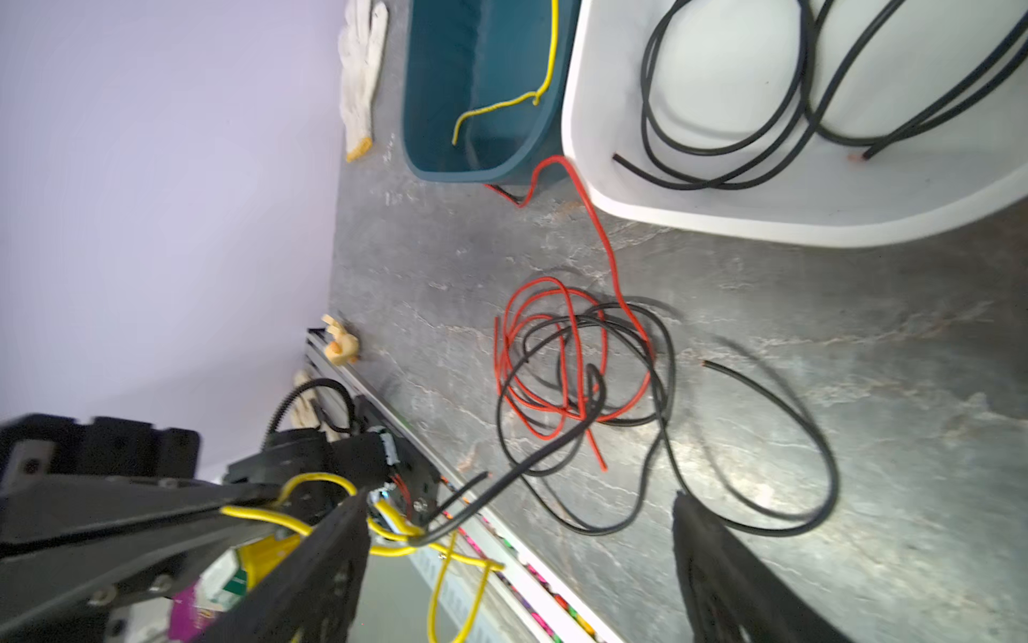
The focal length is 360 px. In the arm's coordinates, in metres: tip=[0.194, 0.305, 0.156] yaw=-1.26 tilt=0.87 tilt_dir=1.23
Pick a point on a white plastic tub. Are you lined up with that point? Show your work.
White plastic tub: at (901, 193)
Where the gripper would land if lowered straight down: (695, 406)
Offset right in the image ≈ 0.080 m
Offset up in the image ≈ 0.093 m
Image right, in the arm's axes = (cos(yaw), sin(yaw)) = (cos(-1.26), sin(-1.26)) = (0.306, -0.952)
Image up, in the arm's axes = (-sin(yaw), cos(yaw)) = (0.952, 0.306)
Move = offset right * image right + offset up * image up = 0.080 * (0.306, -0.952) + 0.093 * (0.952, 0.306) = (0.113, -0.048) m
Target = tip + move = (0.194, 0.305) + (0.113, -0.048) = (0.307, 0.257) m
Distance to move = sqrt(0.113^2 + (-0.048)^2) = 0.123 m
Lined up (within 0.02 m)? 0.123 >= 0.02, so no
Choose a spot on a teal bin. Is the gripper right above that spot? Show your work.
Teal bin: at (480, 43)
Where the gripper would land if lowered straight down: (695, 406)
Offset right in the image ≈ -0.168 m
Offset up in the image ≈ 0.267 m
Image right, in the arm's axes = (cos(yaw), sin(yaw)) = (cos(-1.26), sin(-1.26)) = (0.306, -0.952)
Image up, in the arm's axes = (-sin(yaw), cos(yaw)) = (0.952, 0.306)
Move = offset right * image right + offset up * image up = -0.168 * (0.306, -0.952) + 0.267 * (0.952, 0.306) = (0.203, 0.242) m
Target = tip + move = (0.194, 0.305) + (0.203, 0.242) = (0.397, 0.547) m
Distance to move = sqrt(0.203^2 + 0.242^2) = 0.316 m
Lined up (within 0.02 m)? 0.316 >= 0.02, so no
